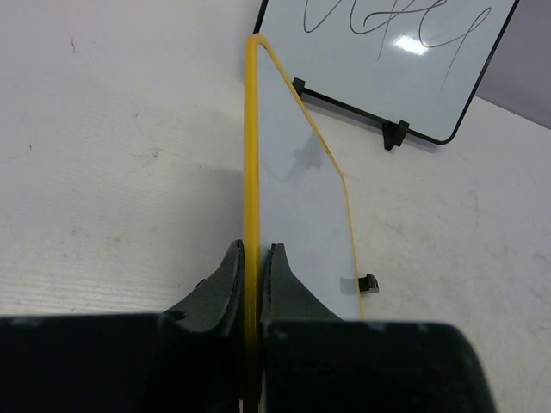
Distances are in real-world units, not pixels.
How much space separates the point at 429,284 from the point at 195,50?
1.220ft

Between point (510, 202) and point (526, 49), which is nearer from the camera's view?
point (510, 202)

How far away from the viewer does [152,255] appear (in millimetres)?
276

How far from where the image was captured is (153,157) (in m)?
0.308

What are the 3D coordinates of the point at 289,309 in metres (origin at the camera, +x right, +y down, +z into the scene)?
(0.004, 0.023, 0.078)

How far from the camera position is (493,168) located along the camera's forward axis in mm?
523

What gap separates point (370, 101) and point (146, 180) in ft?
0.901

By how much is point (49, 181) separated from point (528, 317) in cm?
54.9

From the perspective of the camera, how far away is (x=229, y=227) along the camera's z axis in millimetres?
311

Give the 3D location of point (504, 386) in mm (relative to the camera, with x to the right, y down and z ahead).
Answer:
(252, 193, 366)

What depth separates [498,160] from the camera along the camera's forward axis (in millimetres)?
537

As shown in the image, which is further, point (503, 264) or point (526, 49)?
point (526, 49)

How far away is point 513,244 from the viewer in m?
0.469

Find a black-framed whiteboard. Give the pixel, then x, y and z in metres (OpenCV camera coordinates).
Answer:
(387,43), at (0.132, -0.194, 0.389)

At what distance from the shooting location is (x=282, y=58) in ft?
1.200

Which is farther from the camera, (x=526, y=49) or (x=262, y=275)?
(x=526, y=49)

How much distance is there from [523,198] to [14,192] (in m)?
0.648

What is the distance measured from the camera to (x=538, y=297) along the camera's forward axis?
44.7cm
